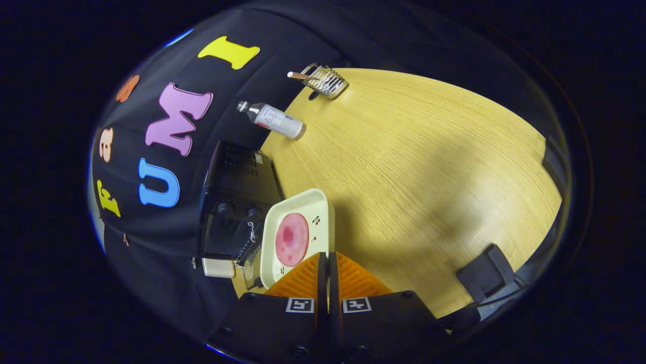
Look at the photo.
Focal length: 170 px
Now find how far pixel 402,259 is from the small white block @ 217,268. 769mm
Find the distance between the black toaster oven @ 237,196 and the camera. 285mm
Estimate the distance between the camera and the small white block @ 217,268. 545mm
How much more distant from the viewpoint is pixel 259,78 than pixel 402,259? 360mm
